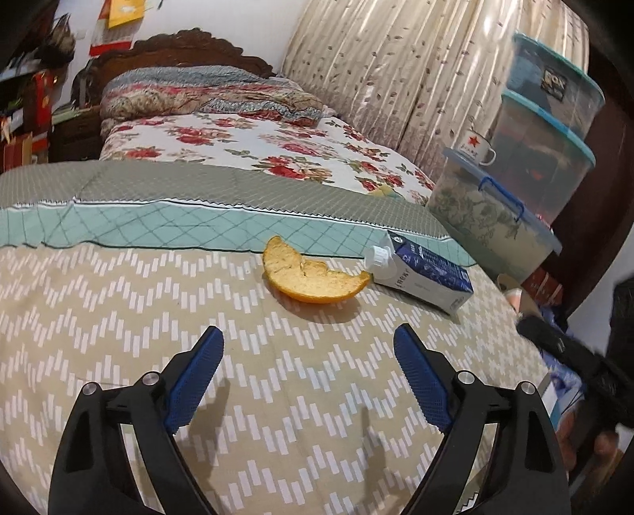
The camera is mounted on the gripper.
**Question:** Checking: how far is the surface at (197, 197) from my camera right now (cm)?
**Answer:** Around 27.3 centimeters

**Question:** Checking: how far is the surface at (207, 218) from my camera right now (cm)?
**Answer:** Around 24.9 centimeters

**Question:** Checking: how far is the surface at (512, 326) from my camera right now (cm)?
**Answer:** Around 31.4 centimeters

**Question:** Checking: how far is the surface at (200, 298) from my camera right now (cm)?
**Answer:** Around 17.1 centimeters

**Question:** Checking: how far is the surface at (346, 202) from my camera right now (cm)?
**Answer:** Around 43.0 centimeters

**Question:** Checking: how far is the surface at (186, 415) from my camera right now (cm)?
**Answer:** Around 6.5 centimeters

